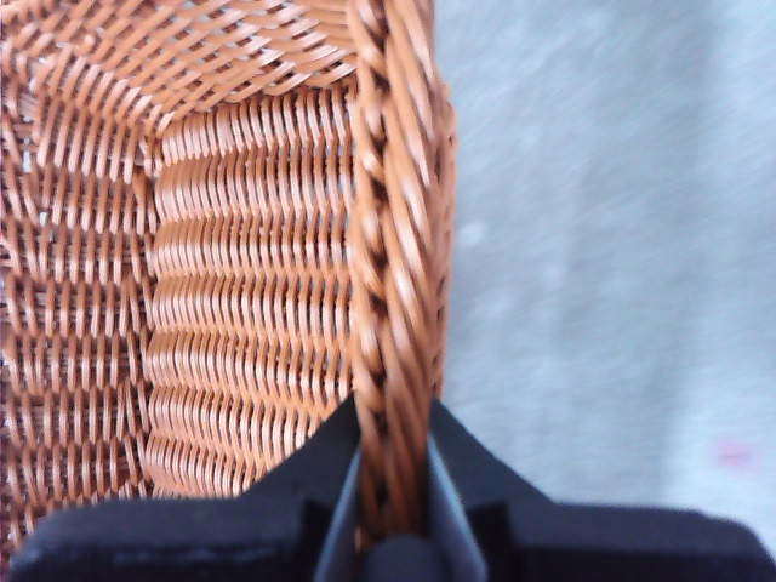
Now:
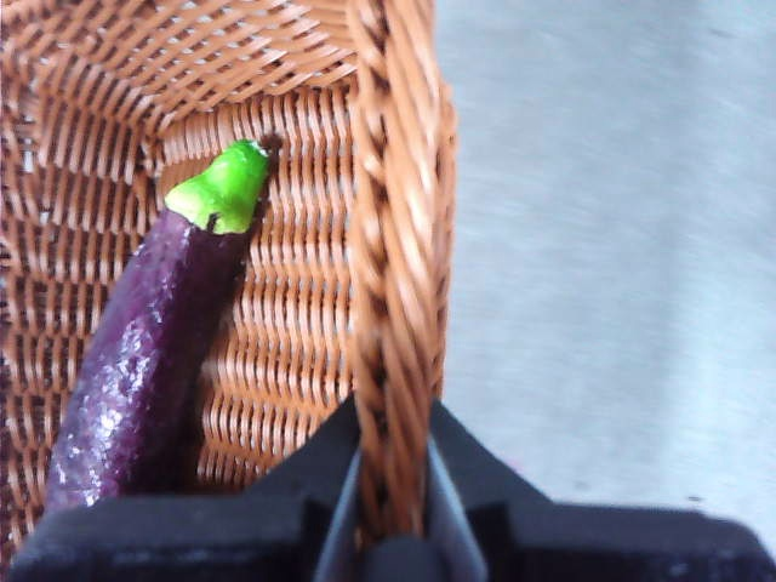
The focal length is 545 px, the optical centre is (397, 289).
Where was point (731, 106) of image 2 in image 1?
out of view
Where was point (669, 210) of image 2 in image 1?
out of view
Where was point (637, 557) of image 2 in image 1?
on the gripper
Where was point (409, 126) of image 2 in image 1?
moved
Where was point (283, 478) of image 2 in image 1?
on the gripper
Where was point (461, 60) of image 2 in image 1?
out of view
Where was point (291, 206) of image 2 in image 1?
moved
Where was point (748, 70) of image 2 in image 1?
out of view
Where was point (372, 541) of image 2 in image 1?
on the gripper
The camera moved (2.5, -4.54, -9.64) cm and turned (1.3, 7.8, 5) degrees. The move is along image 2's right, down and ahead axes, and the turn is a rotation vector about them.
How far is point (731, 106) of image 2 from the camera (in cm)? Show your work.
Same point in image 1: out of view, so can't triangulate
Depth by eye: about 28.9 cm
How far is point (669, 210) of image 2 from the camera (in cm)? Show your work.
Same point in image 1: out of view, so can't triangulate
Depth by eye: about 29.2 cm
